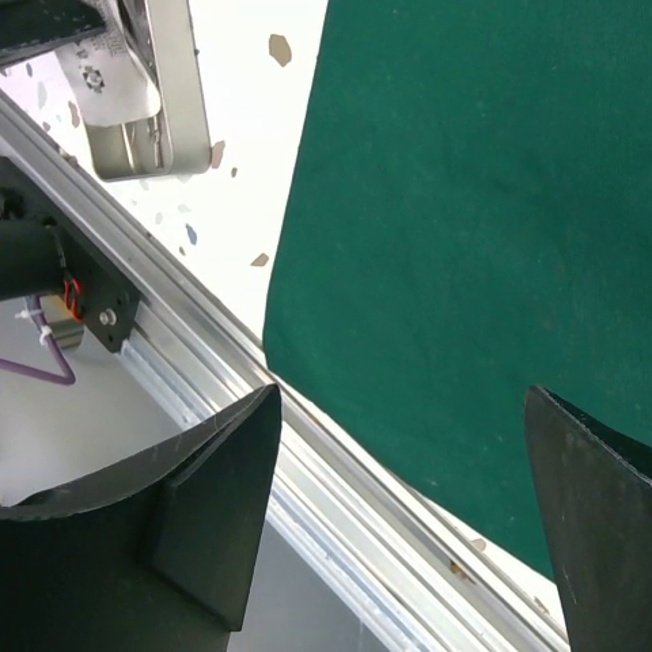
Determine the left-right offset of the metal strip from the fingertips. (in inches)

1.0 inches left.

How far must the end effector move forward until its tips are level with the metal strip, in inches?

Roughly 1.8 inches.

